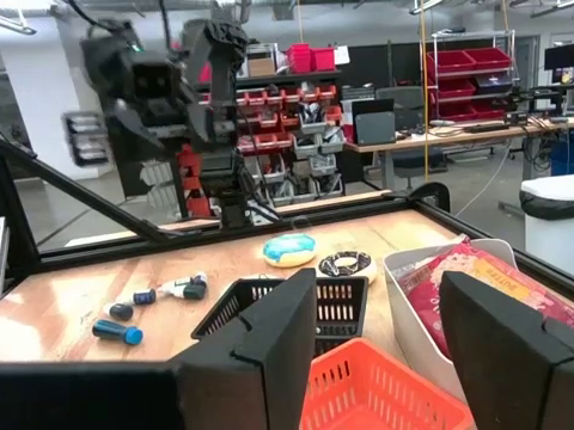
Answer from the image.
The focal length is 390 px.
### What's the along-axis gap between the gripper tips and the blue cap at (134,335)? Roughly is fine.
25 centimetres

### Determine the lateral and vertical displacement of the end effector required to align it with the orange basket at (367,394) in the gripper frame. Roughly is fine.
right 1 centimetre, then down 18 centimetres

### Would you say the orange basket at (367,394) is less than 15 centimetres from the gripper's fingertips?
nope

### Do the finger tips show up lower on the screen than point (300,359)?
nope

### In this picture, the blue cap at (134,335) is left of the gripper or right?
left

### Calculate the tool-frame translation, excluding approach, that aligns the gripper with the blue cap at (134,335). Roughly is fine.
left 23 centimetres and down 21 centimetres

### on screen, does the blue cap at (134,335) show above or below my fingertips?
below

